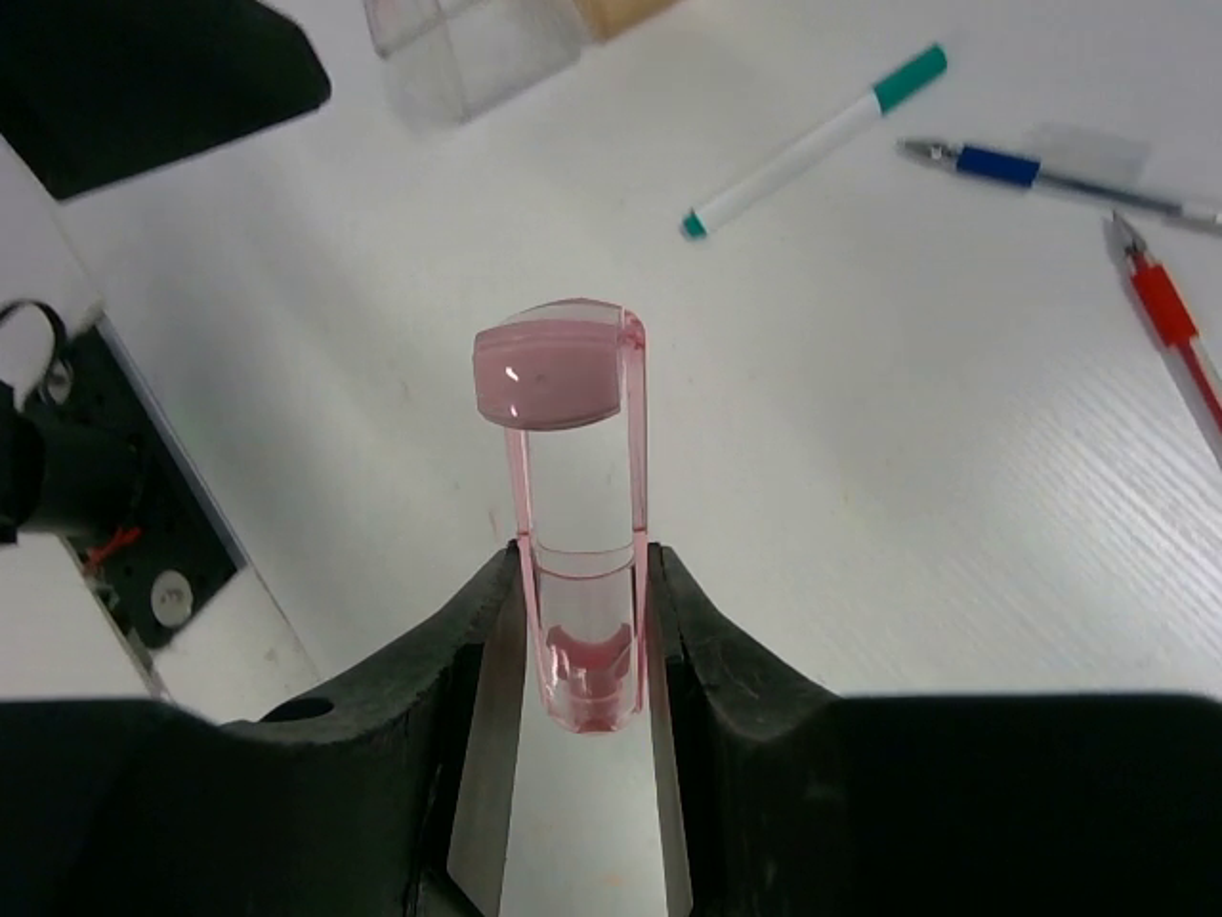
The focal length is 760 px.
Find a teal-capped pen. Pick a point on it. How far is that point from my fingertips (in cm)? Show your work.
Where the fingertips would meet: pixel (588, 561), depth ≈ 14.9 cm
Teal-capped pen: pixel (799, 153), depth ≈ 31.6 cm
Forward = object depth − fingertip depth = 31.6 − 14.9 = 16.7 cm
Right of the fingertips ≈ 8.3 cm
Down from the fingertips ≈ -15.0 cm
Straight-line distance = √(forward² + right² + down²) = √(16.7² + 8.3² + (-15.0)²) = 23.9 cm
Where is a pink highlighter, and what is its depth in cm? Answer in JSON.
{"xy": [562, 363], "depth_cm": 10.1}
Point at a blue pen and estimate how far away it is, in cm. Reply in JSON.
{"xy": [1016, 170], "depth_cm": 28.4}
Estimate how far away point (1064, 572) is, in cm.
27.1
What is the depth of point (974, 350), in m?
0.289
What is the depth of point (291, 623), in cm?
39.0
